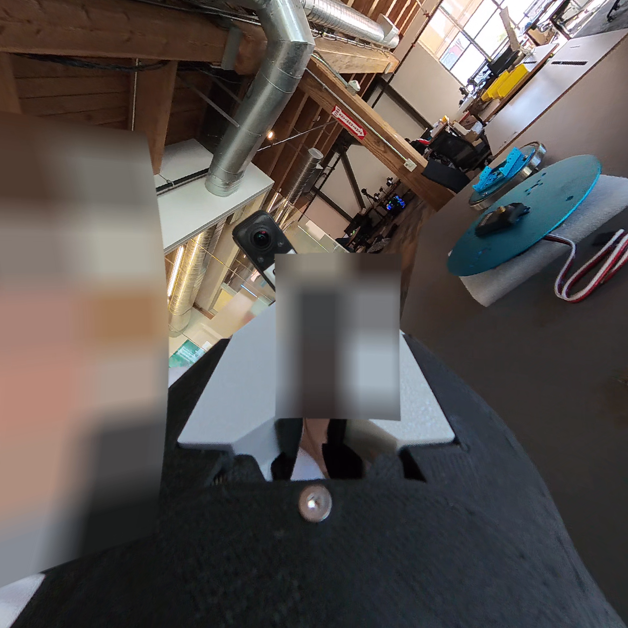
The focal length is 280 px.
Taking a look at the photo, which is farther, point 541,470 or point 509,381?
point 509,381

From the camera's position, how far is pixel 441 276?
0.346 meters

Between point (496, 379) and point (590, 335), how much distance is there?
0.054 metres

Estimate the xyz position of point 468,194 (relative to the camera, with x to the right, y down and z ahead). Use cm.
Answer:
(26.1, -20.3, 46.5)

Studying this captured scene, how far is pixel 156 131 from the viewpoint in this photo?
2.610 meters

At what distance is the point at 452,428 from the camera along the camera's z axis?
6.7 centimetres

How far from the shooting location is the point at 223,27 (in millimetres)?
2059

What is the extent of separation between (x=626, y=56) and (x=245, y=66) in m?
2.931

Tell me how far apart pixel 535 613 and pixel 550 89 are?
281.1 cm

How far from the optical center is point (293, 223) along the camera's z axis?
412.7 cm

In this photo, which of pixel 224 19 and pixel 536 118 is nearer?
pixel 536 118

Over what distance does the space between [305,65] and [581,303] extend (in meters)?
3.162

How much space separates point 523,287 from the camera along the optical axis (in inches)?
8.30

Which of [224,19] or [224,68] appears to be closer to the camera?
[224,19]

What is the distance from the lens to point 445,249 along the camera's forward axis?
0.392 m

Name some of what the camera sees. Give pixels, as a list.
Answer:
- metal ring [527, 170]

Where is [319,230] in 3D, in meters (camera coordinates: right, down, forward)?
(0.084, -1.257, 4.159)

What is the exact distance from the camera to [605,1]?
4004 mm
